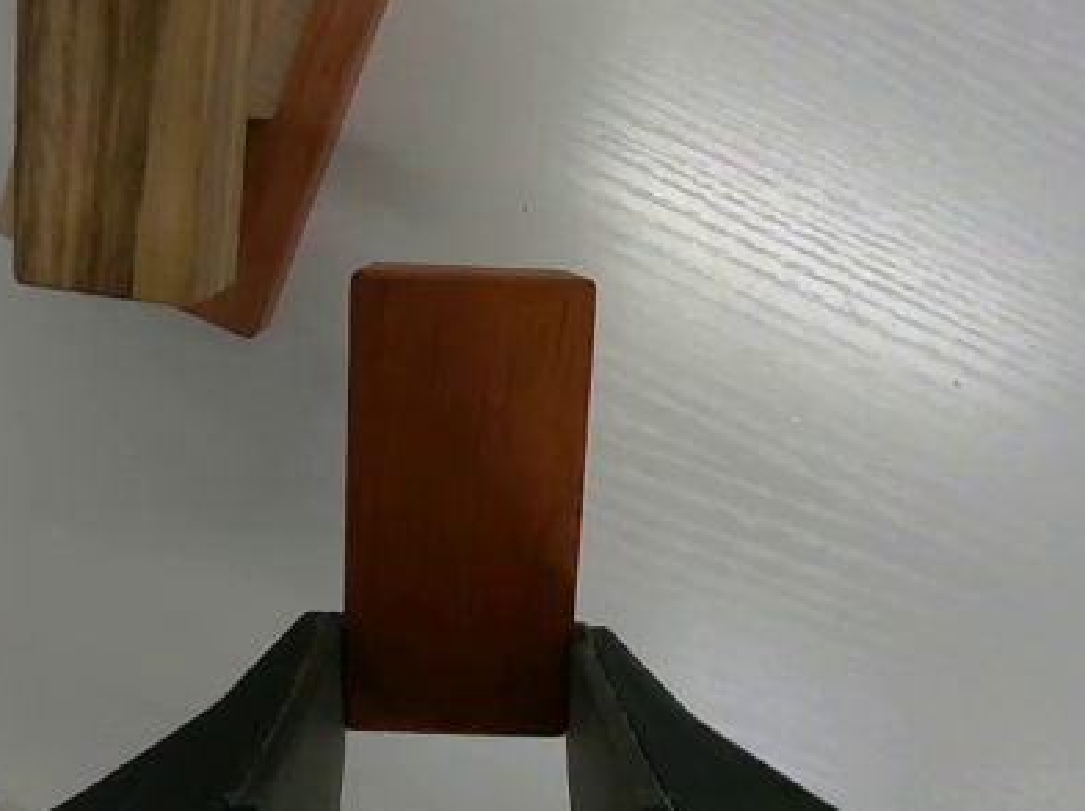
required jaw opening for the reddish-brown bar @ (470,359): 2.9 centimeters.
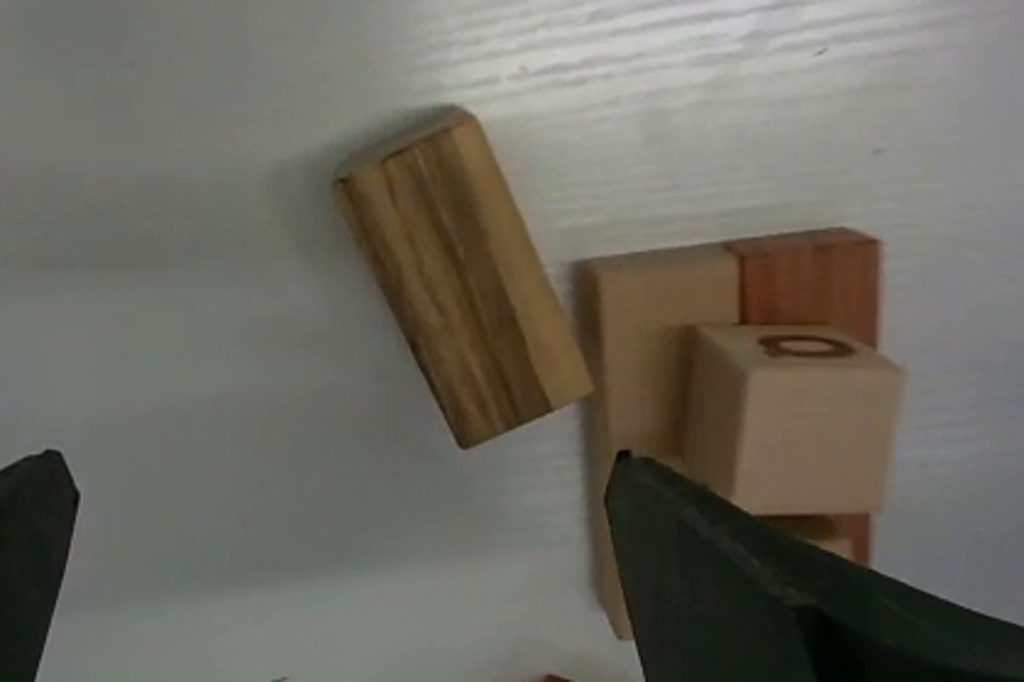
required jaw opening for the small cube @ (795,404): 3.9 centimeters.
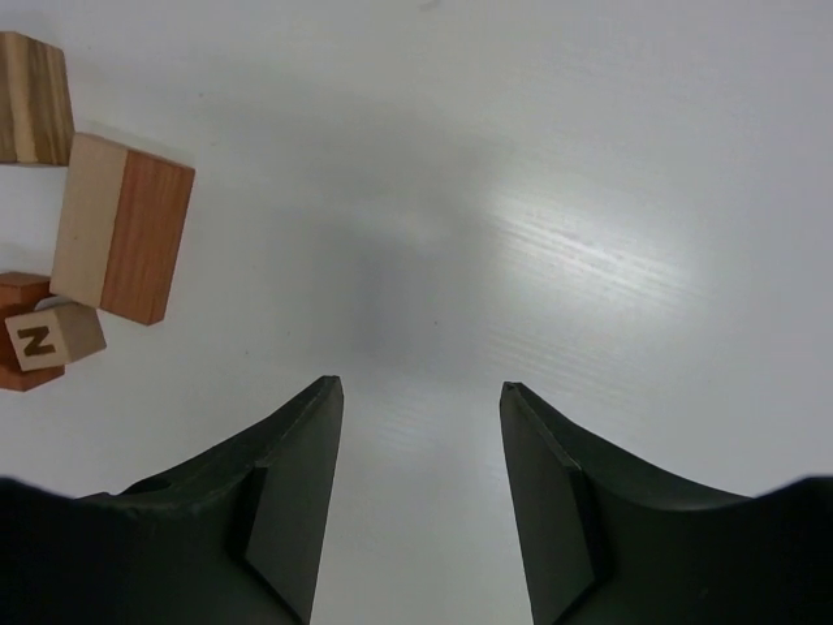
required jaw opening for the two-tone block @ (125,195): 6.2 centimeters.
